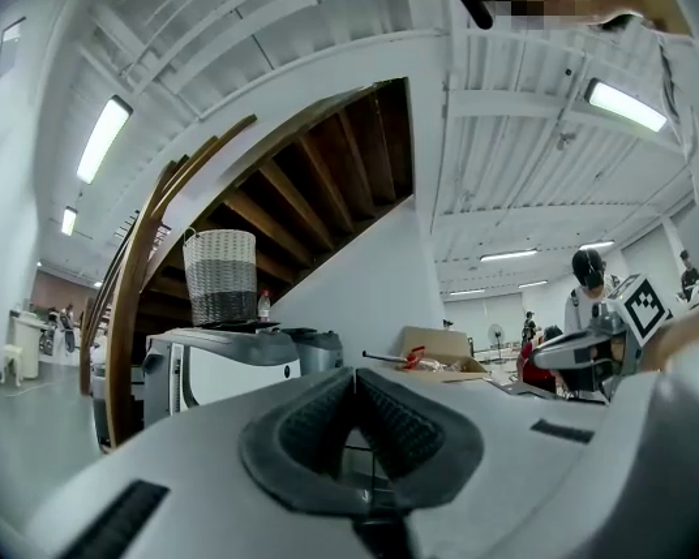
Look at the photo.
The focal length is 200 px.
Does the woven basket at pixel (219, 276) lie beyond 2 metres of the camera? Write 1 for yes and 0 for no.
=> 0
Does the point at (457, 185) lie beyond 3 metres of the camera? Write 1 for yes and 0 for no.
=> 0
Does the point at (189, 314) lie beyond 4 metres of the camera? Write 1 for yes and 0 for no.
=> 0
Does the point at (506, 211) lie beyond 2 metres of the camera? Write 1 for yes and 0 for no.
=> 1
Does the point at (509, 296) lie beyond 2 metres of the camera? Write 1 for yes and 0 for no.
=> 1
Does the point at (433, 220) lie beyond 3.5 metres of the camera? Write 1 for yes and 0 for no.
=> 0
Depth estimate for the point at (312, 319), please. Measure in meters. Just the number.
=> 1.98
Camera-to-point at (316, 272) range? Measure in meters. Just the number.
=> 2.08
